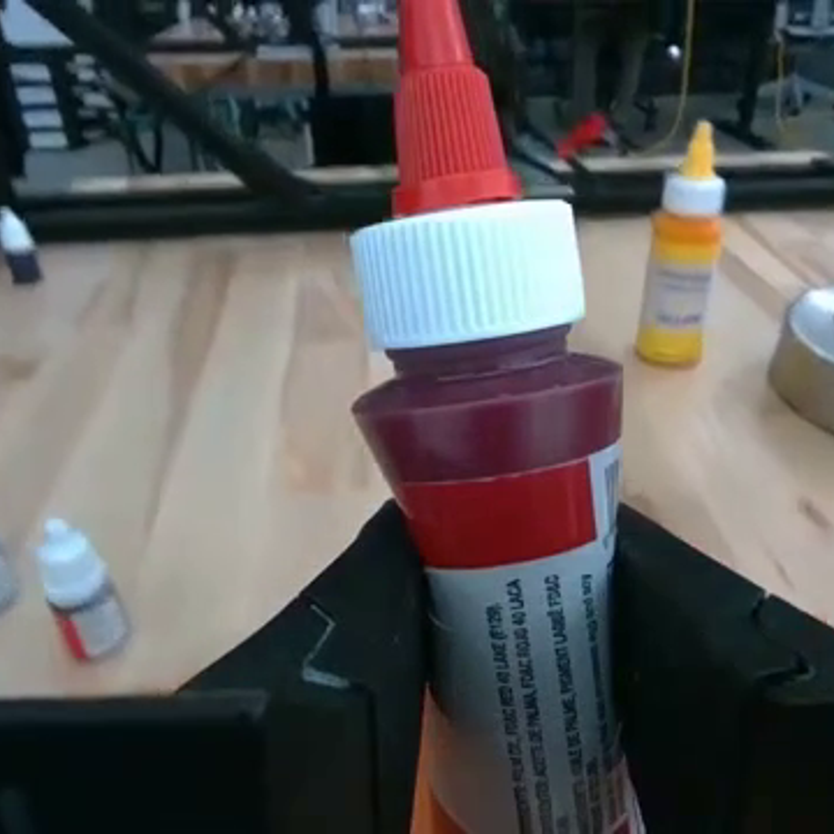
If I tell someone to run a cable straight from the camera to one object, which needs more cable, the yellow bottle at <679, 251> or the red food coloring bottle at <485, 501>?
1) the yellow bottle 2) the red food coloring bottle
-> 1
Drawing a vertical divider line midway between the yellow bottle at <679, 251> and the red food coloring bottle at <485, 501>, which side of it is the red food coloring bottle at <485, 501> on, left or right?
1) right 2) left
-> 2
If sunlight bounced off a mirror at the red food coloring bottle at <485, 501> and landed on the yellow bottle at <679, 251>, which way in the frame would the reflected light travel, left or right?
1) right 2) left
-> 1
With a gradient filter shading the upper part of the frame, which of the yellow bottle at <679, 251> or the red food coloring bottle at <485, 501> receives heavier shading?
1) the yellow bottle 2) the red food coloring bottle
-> 1
